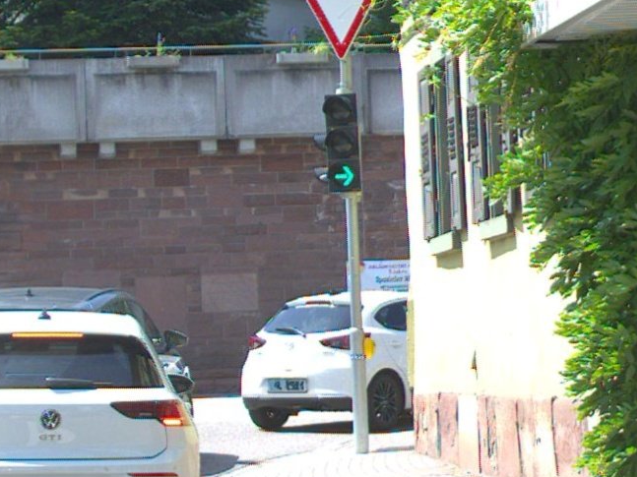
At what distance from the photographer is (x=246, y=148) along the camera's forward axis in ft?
177

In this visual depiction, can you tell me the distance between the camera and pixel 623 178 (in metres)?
16.6

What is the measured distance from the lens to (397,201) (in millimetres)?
54466

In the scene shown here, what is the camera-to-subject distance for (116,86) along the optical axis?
53.5 metres

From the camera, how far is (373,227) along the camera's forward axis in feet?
179

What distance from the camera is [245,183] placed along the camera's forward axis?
5426cm

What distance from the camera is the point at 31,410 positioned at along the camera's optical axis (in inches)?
727

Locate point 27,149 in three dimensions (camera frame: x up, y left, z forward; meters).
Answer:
(1.40, 4.59, 53.66)

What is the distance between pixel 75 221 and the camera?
5393 centimetres

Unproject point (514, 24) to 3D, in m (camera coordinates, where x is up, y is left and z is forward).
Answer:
(1.04, -0.96, 16.51)

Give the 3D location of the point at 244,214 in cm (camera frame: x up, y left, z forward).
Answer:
(37, 118, 5425)

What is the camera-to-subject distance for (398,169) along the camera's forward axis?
179 ft
